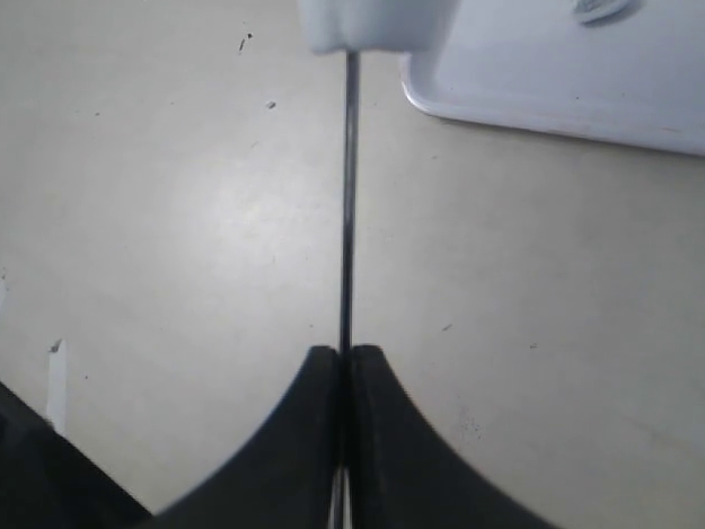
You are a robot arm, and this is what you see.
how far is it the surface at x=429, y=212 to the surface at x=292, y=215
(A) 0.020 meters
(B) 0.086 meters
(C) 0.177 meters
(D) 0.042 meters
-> (B)
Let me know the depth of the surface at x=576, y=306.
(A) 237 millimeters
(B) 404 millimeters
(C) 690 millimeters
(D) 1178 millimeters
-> (A)
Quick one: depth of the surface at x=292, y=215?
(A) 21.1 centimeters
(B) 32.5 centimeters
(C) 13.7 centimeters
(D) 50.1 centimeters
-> (B)
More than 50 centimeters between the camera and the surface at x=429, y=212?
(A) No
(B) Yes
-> (A)
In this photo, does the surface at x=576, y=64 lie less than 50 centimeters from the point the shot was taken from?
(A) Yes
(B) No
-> (A)
